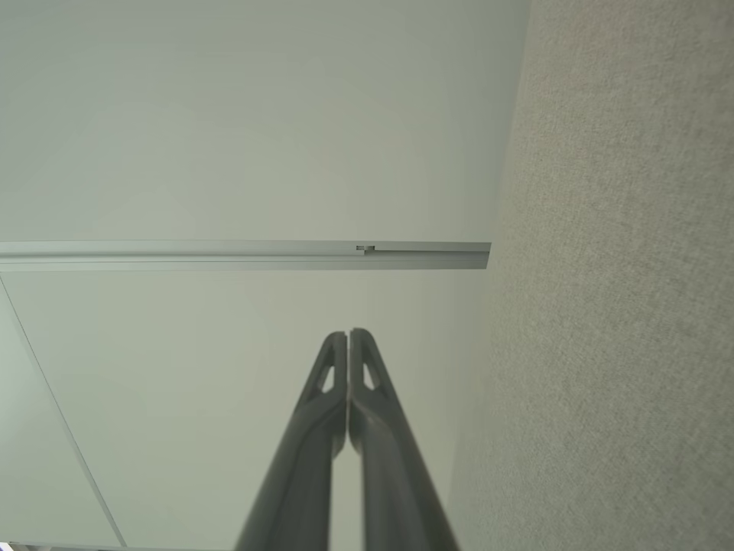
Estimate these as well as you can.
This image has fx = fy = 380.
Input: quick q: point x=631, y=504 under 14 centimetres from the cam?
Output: No.
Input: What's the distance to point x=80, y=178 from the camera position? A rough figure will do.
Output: ~64 centimetres.
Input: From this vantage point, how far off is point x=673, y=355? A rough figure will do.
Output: ~16 centimetres.
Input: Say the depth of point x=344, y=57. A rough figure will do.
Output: ~59 centimetres.
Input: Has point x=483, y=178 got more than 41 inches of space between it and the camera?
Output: No.
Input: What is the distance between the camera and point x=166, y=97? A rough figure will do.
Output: ~60 centimetres.
